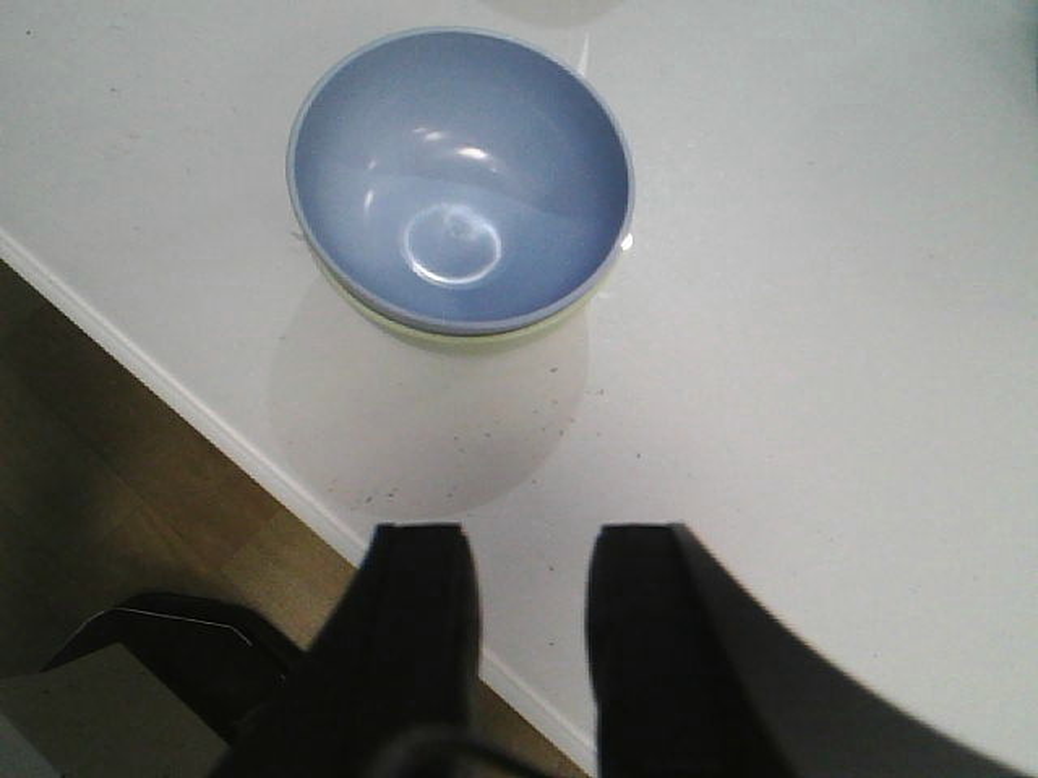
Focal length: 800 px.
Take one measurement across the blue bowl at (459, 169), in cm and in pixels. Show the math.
Actual size ≈ 13.3 cm
Edge pixels: (289, 182), (631, 182)
Size in pixels = 631 − 289 = 342 px
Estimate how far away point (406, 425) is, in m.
0.346
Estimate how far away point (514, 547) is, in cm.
32.8
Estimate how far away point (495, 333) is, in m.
0.300
